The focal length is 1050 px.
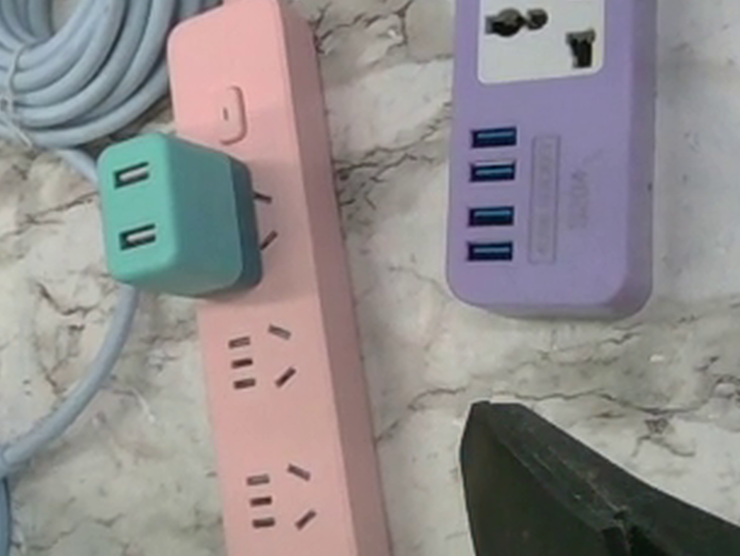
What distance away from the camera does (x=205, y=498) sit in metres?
0.352

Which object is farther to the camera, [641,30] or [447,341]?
[447,341]

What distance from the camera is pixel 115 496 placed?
368mm

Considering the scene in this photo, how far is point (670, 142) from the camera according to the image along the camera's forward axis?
0.997ft

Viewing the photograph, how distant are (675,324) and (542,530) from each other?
7.66 inches

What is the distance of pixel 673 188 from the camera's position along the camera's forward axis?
0.990ft

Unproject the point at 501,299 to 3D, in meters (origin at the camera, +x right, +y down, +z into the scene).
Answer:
(0.034, 0.006, 0.287)

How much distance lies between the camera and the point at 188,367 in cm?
36.1

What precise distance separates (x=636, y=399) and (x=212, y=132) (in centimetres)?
15.1

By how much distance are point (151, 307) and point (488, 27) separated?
0.506 ft

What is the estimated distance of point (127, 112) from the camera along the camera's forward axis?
363 millimetres

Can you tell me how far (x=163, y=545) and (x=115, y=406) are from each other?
53 mm

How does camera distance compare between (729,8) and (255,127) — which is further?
(255,127)

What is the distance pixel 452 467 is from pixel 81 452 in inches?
5.61

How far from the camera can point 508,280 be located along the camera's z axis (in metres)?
0.287

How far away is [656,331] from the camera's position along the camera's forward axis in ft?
0.982

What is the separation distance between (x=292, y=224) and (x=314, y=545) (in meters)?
0.095

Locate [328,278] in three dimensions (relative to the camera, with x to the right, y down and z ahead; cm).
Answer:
(-1.3, 0.0, 31.9)

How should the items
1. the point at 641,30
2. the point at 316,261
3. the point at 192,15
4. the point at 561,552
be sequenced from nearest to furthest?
1. the point at 561,552
2. the point at 641,30
3. the point at 316,261
4. the point at 192,15

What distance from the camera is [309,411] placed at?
1.013ft

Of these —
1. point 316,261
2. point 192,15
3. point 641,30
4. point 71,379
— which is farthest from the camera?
point 71,379

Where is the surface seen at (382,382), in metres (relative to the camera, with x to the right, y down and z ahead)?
(0.003, 0.033, 0.330)

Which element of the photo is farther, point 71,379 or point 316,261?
point 71,379
